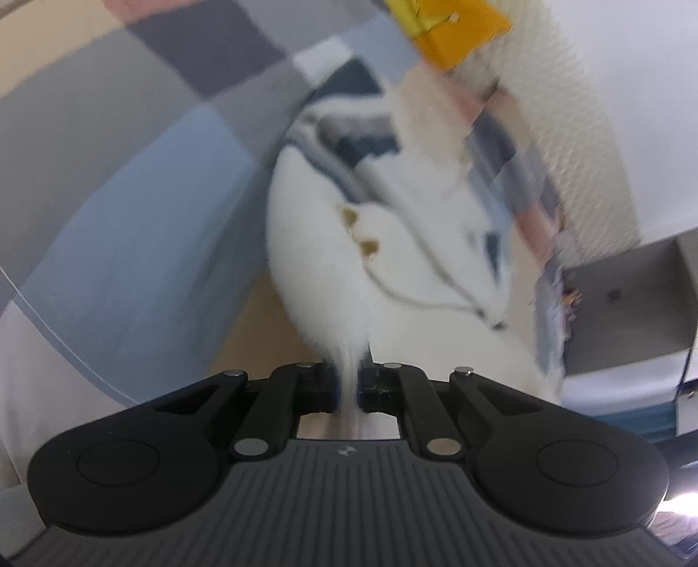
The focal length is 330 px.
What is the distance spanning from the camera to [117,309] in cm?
20.1

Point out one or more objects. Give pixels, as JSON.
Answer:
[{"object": "fluffy white fleece garment", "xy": [314, 261]}]

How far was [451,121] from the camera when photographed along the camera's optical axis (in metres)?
0.763

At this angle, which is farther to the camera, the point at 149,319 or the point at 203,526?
the point at 149,319

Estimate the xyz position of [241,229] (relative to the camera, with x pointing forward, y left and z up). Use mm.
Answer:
(295, 102, 42)

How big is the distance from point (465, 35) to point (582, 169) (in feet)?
2.399

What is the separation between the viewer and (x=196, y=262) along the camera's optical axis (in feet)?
0.839

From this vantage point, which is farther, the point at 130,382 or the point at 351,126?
the point at 351,126

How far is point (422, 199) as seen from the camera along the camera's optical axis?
0.467m

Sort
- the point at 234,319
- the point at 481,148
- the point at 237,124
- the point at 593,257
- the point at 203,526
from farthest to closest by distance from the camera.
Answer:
the point at 593,257 → the point at 481,148 → the point at 237,124 → the point at 234,319 → the point at 203,526

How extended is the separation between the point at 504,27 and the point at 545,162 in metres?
0.576

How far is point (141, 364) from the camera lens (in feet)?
0.686

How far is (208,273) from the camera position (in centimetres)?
26.1

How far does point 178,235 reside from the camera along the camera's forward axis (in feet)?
0.816

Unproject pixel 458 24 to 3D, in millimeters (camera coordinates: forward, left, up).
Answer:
(759, -341, 784)

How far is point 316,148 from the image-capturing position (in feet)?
1.210

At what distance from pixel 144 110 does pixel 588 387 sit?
6.971 ft

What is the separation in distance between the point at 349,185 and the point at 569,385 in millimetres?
1803
